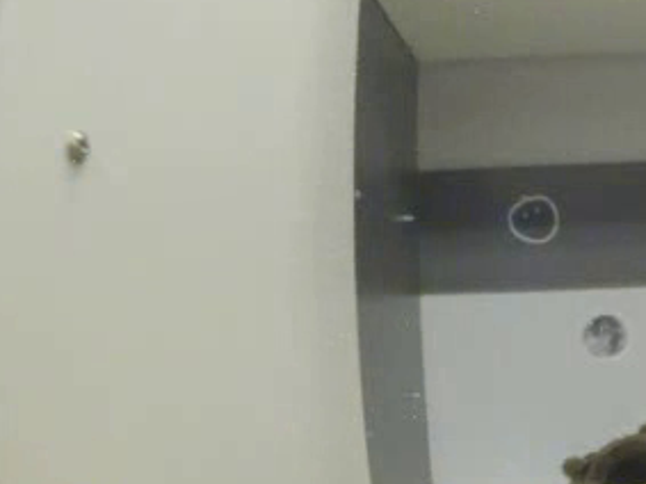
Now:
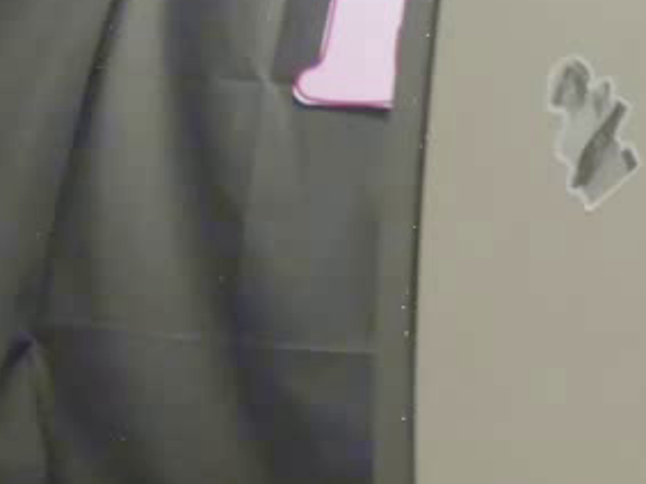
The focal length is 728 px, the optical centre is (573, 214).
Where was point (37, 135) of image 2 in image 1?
out of view
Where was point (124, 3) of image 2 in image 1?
hidden
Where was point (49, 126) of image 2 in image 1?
out of view
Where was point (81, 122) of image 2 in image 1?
hidden
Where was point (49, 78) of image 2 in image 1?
out of view
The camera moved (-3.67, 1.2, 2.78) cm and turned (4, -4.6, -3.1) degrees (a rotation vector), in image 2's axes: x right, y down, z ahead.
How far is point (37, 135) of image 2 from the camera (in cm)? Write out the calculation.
Same point in image 1: out of view, so can't triangulate
Depth by eye ≈ 77.9 cm
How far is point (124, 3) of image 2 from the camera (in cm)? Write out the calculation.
Same point in image 1: hidden, so can't triangulate
Depth by eye ≈ 92.5 cm
